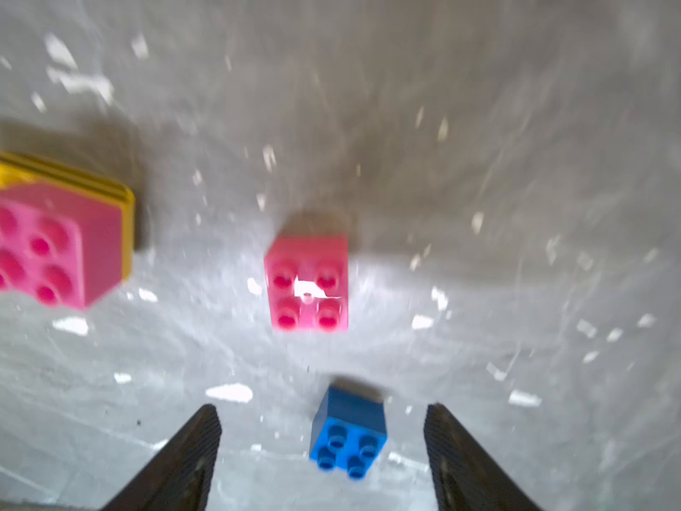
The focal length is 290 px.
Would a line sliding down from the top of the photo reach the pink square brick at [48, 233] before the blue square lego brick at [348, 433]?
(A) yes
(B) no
A
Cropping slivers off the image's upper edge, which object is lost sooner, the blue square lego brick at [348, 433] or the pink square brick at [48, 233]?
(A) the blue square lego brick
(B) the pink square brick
B
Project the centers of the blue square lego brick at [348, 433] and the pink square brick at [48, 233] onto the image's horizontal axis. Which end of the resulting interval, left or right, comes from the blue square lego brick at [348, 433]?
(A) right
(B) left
A
